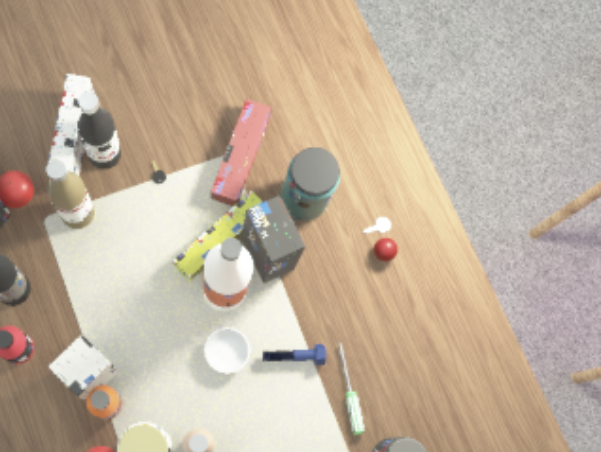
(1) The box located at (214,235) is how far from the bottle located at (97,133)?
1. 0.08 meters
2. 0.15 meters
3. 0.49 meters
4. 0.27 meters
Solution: 4.
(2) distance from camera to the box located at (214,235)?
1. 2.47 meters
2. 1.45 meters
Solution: 2.
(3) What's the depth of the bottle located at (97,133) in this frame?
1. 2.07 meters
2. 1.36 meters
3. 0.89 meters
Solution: 2.
